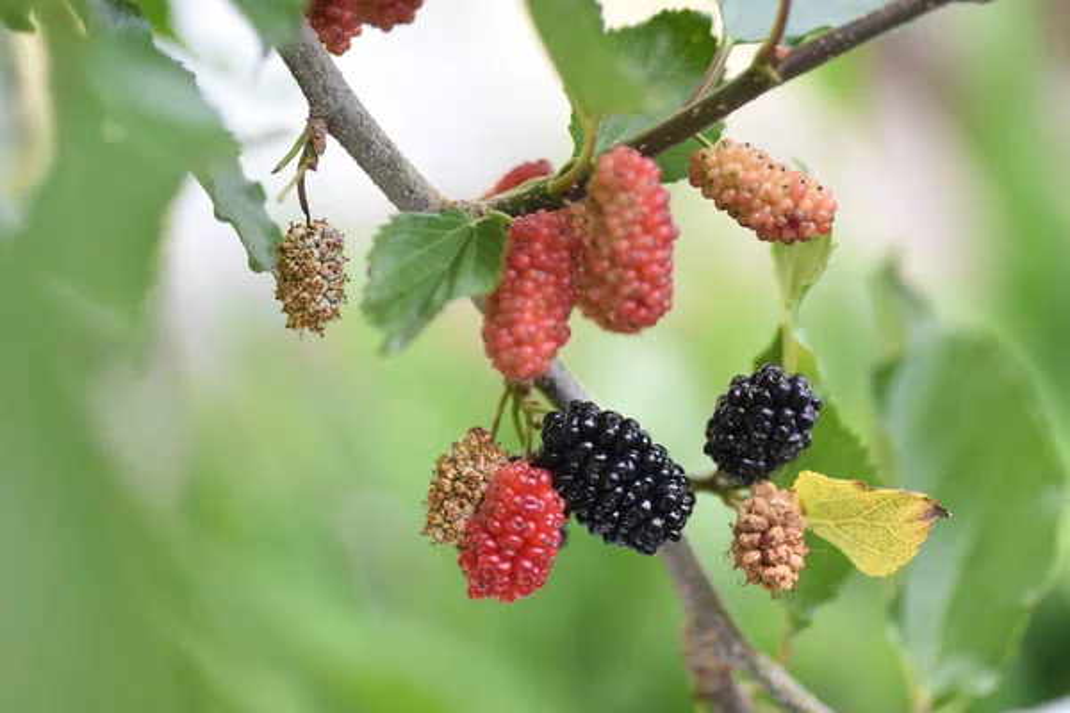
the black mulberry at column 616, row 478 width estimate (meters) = 0.015
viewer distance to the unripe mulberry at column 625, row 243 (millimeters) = 215
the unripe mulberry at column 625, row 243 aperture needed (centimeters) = 1.1
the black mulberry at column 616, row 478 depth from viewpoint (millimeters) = 238
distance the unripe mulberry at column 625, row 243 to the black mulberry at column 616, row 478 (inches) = 1.5
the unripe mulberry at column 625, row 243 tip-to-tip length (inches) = 0.9
